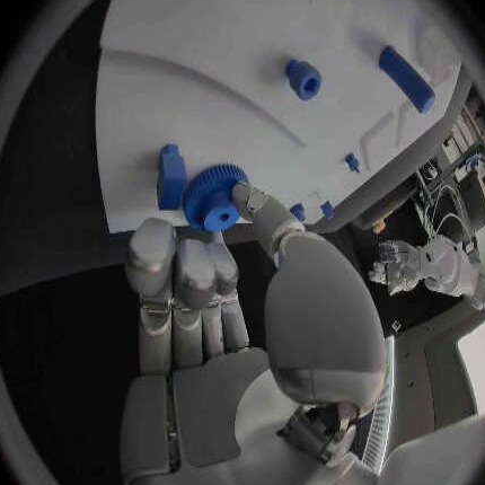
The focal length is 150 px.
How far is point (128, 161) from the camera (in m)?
0.063
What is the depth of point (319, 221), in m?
0.395
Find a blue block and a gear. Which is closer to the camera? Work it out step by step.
Blue block: at (172, 176), depth ≈ 6.1 cm
Gear: at (217, 197), depth ≈ 10.8 cm
Compare the depths: 6.1 < 10.8
Closer: blue block
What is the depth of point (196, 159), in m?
0.089
